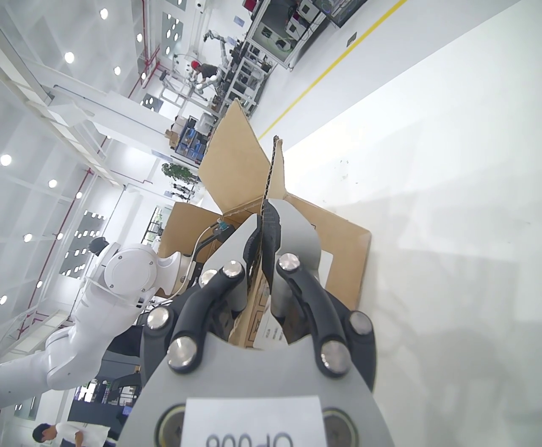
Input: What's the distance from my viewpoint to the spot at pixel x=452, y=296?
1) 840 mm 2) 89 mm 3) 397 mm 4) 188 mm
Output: 4
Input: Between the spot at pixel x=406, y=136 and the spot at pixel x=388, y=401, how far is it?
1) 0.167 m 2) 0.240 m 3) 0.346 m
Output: 3
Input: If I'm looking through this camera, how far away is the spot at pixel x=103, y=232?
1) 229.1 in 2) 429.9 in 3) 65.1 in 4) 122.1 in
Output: 1
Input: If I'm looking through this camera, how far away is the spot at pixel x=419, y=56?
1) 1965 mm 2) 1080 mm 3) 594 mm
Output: 2
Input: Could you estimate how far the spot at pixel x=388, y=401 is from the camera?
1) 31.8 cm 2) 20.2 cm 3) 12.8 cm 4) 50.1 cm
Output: 2
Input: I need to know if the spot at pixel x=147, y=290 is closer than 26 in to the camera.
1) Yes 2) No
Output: 1
